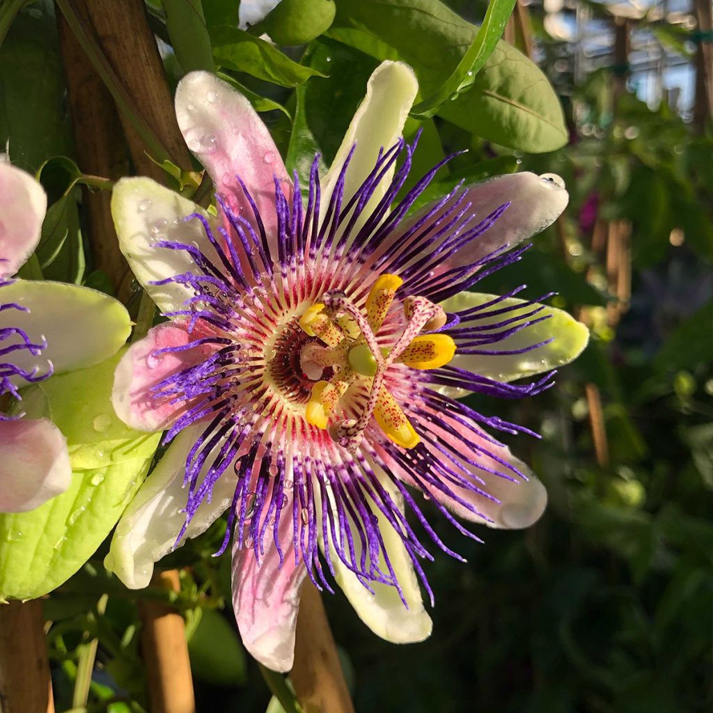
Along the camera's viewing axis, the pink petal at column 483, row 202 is 19.8 cm out.
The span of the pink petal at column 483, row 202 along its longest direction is 3.7 cm.
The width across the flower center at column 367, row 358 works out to 2.9 cm.
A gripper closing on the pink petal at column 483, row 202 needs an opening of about 1.2 cm.
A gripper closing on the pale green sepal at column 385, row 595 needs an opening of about 1.3 cm.
